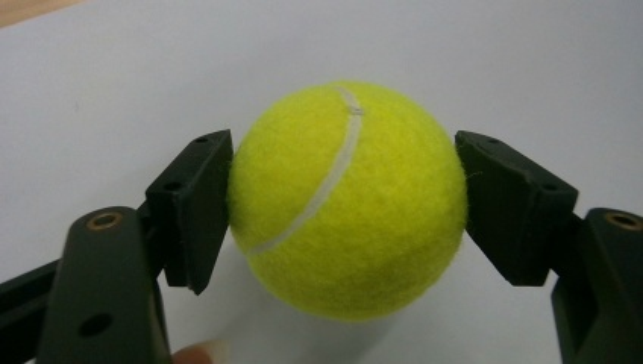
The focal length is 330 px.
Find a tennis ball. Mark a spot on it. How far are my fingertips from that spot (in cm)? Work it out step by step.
Where the fingertips would meet: at (335, 167), depth ~ 10.8 cm
Tennis ball: at (346, 190), depth ~ 6.1 cm
Forward = object depth - fingertip depth = 6.1 - 10.8 = -4.7 cm
Right of the fingertips ~ 0.0 cm
Down from the fingertips ~ 0.6 cm
Distance = sqrt(forward**2 + right**2 + down**2) = sqrt((-4.7)**2 + 0.0**2 + 0.6**2) = 4.7 cm
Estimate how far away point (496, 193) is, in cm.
8.5
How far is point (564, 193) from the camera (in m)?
0.071
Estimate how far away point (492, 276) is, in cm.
14.6
